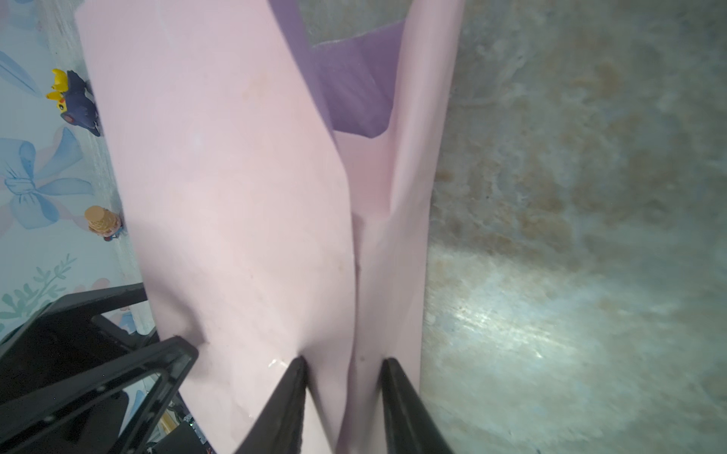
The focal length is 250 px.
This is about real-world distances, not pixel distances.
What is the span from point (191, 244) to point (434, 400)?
0.155m

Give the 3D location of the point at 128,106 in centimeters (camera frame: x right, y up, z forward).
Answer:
(-7.5, 4.0, 8.9)

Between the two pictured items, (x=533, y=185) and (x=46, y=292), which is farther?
(x=46, y=292)

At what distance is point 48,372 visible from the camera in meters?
0.135

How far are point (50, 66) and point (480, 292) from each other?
721 mm

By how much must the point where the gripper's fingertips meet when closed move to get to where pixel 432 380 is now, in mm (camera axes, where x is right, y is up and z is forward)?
(53, -35, 56)

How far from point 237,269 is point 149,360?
61 mm

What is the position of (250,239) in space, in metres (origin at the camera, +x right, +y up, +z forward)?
(-0.031, -0.004, 0.084)

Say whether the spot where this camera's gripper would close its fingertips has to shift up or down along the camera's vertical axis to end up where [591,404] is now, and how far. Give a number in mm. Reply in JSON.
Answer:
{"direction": "down", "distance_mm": 20}

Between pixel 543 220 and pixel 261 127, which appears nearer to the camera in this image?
pixel 261 127

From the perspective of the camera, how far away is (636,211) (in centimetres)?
8.7

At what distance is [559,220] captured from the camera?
0.099m

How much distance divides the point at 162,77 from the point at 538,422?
20.2 centimetres

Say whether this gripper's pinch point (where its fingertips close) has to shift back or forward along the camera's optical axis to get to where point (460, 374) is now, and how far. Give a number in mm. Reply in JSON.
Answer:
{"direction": "forward", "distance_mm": 44}

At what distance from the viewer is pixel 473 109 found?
0.105 metres

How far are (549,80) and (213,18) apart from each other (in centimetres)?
10.9

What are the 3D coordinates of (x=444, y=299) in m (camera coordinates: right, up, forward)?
(0.052, -0.036, 0.133)

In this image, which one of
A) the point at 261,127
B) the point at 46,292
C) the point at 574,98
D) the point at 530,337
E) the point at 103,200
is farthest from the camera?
the point at 46,292

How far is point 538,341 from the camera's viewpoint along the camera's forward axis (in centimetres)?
11.3

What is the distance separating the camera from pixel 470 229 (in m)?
0.118

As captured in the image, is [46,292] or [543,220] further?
[46,292]

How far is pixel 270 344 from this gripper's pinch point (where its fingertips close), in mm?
29

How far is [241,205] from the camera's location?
0.080 meters

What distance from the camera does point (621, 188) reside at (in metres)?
0.087

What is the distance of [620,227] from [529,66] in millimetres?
63

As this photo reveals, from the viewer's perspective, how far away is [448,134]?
11.3 cm

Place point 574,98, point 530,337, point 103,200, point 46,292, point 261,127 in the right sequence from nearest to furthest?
point 261,127 → point 574,98 → point 530,337 → point 103,200 → point 46,292
